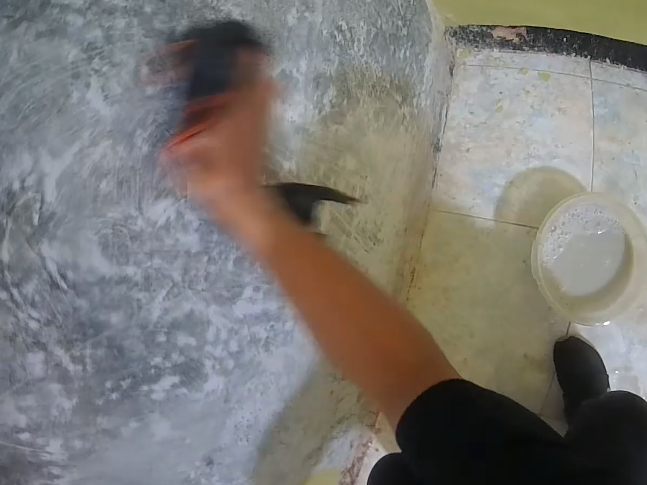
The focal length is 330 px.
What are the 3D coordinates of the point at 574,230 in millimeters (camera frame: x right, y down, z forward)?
(426, -29, 451)

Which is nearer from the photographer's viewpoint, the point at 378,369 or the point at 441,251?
the point at 378,369

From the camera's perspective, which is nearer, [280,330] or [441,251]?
[280,330]

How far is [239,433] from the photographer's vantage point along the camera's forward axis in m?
0.386

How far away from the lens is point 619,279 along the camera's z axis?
401 millimetres

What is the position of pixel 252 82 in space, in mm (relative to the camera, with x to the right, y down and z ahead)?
(-70, -152, 285)

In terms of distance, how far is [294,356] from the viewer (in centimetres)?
45.4

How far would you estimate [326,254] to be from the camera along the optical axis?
291mm

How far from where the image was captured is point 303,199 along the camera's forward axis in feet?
1.029

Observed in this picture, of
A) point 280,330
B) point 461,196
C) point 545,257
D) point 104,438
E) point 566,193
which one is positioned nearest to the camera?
point 104,438

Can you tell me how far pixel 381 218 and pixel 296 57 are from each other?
322 mm

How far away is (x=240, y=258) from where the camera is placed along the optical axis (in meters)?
0.351

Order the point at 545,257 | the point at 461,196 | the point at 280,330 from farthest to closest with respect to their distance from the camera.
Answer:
the point at 461,196
the point at 545,257
the point at 280,330

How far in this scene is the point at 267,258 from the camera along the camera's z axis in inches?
11.76

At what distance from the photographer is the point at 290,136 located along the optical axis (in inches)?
14.63

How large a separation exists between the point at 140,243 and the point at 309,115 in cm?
24.6

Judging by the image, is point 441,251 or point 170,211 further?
point 441,251

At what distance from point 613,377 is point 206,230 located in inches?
30.03

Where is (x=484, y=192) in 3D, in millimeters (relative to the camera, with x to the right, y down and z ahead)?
(348, -114, 661)

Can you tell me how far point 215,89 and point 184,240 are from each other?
0.452ft

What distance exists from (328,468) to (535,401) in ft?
1.573

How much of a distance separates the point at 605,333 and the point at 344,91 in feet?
2.199

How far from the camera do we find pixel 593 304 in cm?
42.1
